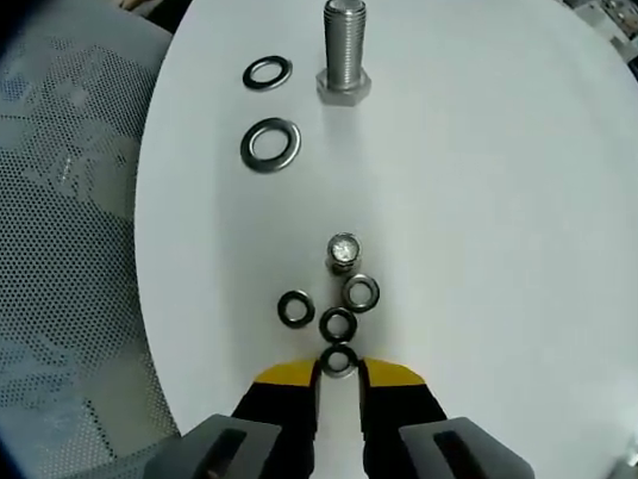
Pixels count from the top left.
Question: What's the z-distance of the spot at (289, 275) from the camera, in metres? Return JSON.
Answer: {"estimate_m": 0.131}

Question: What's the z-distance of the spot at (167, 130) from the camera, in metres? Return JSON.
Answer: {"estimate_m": 0.152}

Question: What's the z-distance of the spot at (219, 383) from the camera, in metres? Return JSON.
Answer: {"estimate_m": 0.125}

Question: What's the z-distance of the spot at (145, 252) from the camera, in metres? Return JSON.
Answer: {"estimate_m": 0.140}

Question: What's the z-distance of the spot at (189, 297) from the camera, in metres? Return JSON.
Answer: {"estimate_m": 0.134}

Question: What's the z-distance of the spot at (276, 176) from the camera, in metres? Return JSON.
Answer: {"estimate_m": 0.139}

